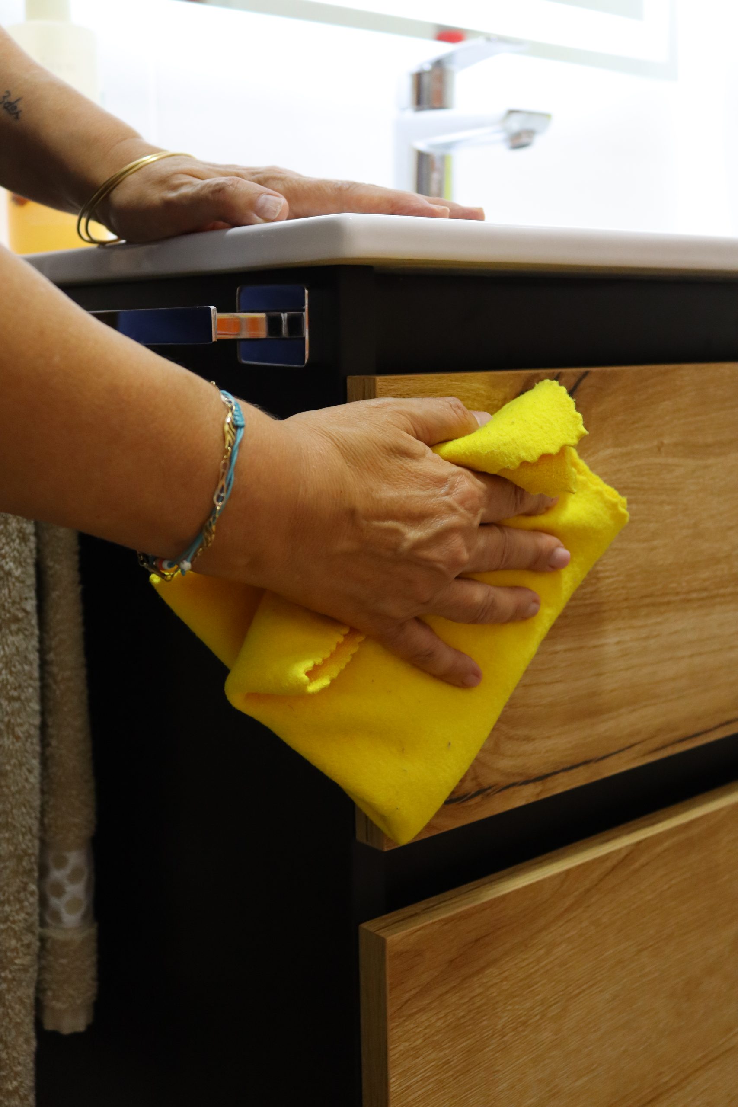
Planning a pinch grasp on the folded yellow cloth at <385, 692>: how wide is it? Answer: 15.7 centimetres
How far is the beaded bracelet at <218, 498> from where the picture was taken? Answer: 55.3 centimetres
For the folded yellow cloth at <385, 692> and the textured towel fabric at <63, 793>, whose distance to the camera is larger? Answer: the textured towel fabric
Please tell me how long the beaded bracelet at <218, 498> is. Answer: 6.5 centimetres
